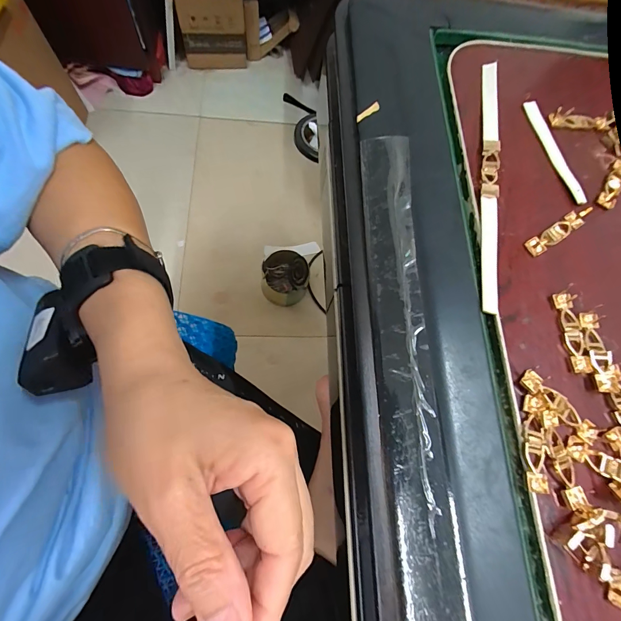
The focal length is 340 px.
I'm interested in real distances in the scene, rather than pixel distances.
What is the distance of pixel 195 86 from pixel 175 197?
383mm

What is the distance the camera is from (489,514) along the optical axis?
6.94 inches

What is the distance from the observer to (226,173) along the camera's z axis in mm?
1126

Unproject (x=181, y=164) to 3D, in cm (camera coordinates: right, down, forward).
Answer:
(-47.0, -53.2, 123.9)

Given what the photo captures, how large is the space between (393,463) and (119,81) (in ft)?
4.59

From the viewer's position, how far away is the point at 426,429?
0.625 ft

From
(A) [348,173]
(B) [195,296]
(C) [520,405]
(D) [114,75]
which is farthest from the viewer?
(D) [114,75]

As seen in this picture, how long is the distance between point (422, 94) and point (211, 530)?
30.7cm

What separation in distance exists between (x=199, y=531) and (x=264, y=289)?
2.765ft

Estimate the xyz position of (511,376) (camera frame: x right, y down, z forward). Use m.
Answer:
(0.119, 0.039, 0.201)

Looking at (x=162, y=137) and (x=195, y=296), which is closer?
(x=195, y=296)

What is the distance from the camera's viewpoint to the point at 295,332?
96.8cm

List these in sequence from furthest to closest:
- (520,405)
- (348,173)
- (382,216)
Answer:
(348,173) → (382,216) → (520,405)

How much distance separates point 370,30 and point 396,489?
34.1 cm

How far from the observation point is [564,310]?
21.5 cm

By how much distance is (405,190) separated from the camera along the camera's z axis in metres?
0.24

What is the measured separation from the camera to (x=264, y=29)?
1170 millimetres

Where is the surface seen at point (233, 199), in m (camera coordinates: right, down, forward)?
(-0.251, -0.359, 1.104)

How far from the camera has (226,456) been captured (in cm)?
13.9

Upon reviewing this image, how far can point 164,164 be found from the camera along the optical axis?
4.071ft

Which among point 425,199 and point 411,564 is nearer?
point 411,564

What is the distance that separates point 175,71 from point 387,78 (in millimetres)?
1240

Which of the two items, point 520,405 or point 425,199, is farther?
point 425,199
